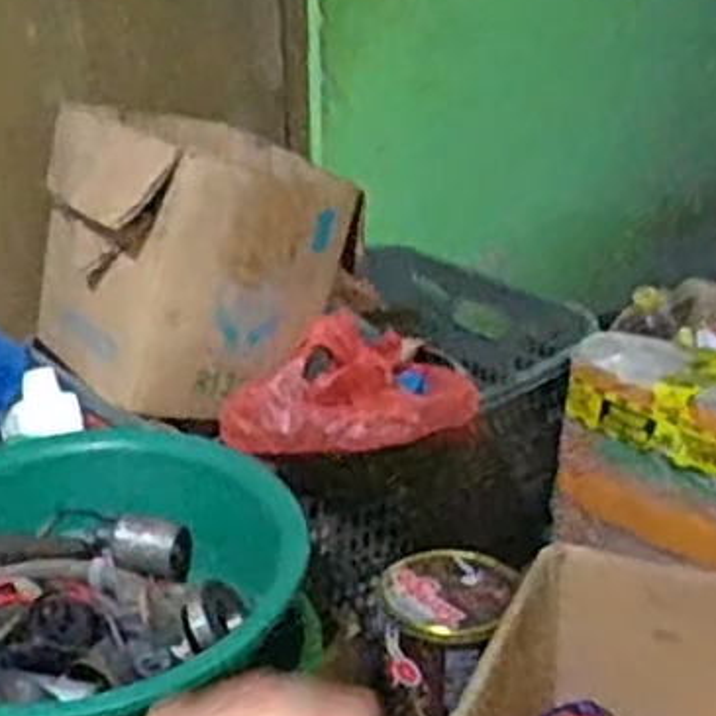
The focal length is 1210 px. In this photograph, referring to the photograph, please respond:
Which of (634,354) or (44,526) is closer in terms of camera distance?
(44,526)

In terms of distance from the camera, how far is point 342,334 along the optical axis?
113.0 centimetres

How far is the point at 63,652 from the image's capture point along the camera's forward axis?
3.015 ft

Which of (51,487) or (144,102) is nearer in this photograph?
(51,487)

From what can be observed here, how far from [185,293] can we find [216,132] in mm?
268

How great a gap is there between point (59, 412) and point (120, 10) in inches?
18.60

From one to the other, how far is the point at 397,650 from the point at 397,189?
823 mm

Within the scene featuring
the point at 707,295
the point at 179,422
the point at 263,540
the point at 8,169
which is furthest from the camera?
the point at 707,295

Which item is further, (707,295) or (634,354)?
(707,295)

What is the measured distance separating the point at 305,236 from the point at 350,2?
0.603 meters

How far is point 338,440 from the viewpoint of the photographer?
1.036 m

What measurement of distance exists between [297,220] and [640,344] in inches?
15.25

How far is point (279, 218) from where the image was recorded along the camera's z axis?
1.142 metres

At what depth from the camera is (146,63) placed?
55.39 inches

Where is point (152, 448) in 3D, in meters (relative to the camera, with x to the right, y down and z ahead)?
(-0.182, 0.080, 1.063)

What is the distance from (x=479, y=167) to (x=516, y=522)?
0.579m

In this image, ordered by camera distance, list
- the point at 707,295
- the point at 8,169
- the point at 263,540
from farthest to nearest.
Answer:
the point at 707,295 > the point at 8,169 > the point at 263,540

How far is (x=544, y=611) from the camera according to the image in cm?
115.9

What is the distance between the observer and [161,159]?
1116 millimetres

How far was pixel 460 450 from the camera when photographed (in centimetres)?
127.6

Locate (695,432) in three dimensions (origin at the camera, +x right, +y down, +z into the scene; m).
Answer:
(0.334, 0.074, 1.194)

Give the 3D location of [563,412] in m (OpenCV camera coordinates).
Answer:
(0.229, 0.061, 1.342)

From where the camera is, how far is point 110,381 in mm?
1200
